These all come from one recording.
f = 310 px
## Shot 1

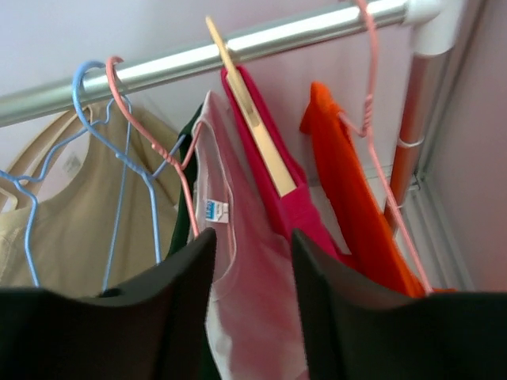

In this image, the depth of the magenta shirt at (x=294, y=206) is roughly 21.9 centimeters.
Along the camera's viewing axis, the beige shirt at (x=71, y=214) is 35.1 centimeters out.
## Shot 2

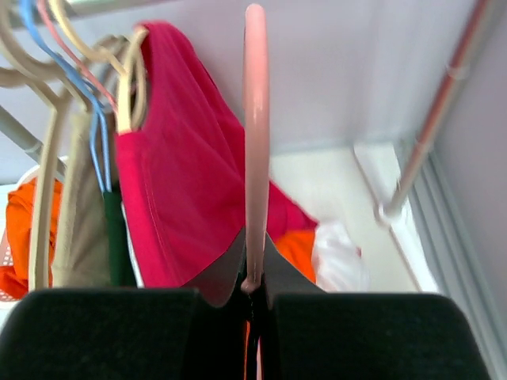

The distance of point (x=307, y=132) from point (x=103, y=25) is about 45.9 centimeters.
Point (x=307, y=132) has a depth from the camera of 73.7 centimeters.
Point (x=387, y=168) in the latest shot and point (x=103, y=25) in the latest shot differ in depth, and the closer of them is point (x=103, y=25) in the latest shot.
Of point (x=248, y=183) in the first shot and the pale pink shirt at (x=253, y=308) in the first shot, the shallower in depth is the pale pink shirt at (x=253, y=308) in the first shot.
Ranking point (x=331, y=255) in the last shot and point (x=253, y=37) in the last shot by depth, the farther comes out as point (x=331, y=255) in the last shot.
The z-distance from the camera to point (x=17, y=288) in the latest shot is 62.0 centimeters.
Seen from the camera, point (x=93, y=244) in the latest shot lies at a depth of 28.5 centimeters.
